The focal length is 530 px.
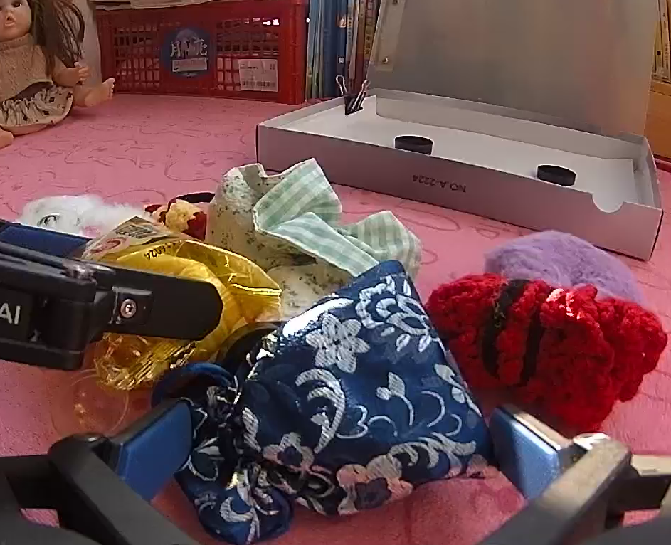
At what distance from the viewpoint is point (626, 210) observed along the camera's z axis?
288 millimetres

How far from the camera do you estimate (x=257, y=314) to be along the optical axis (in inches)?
6.98

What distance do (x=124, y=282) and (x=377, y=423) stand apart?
0.076 meters

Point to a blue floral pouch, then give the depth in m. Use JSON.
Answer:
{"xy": [354, 398], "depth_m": 0.139}

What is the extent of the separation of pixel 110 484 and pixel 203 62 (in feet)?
2.354

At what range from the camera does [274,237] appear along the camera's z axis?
20.5 cm

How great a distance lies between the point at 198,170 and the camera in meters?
0.413

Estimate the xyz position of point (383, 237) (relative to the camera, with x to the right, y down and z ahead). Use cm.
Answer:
(2.2, -1.6, 23.9)

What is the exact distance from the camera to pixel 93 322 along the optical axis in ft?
0.366

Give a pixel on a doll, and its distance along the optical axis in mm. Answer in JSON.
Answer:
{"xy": [13, 56], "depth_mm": 542}

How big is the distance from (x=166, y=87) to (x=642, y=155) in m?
0.644

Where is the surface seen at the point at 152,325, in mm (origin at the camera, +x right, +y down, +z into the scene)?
(-51, 15, 143)

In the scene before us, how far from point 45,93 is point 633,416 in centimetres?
70.1

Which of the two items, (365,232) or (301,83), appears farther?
(301,83)

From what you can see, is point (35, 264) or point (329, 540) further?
point (329, 540)

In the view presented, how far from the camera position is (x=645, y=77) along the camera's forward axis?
1.467 feet

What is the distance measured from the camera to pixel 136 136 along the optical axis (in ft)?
1.685

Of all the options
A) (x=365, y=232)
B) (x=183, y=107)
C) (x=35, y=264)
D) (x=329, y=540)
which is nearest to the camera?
(x=35, y=264)

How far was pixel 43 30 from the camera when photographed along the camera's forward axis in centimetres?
56.4
